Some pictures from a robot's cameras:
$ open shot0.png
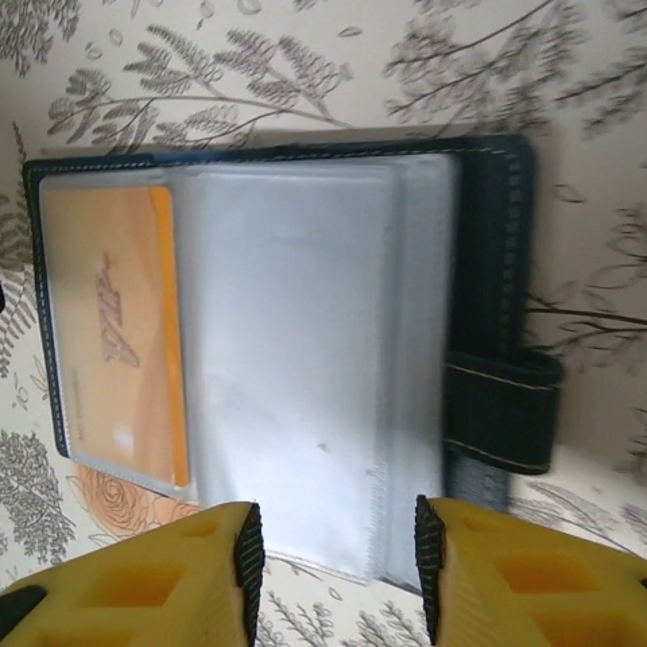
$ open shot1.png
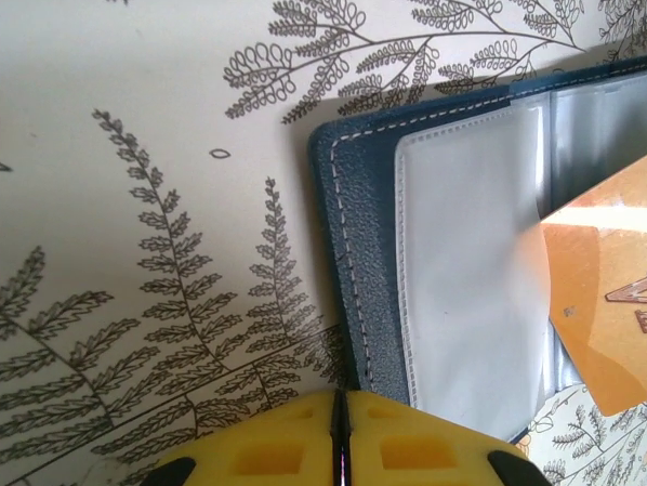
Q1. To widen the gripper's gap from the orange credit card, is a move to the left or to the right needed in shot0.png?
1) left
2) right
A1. 2

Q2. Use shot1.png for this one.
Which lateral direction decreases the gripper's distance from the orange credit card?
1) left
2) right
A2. 2

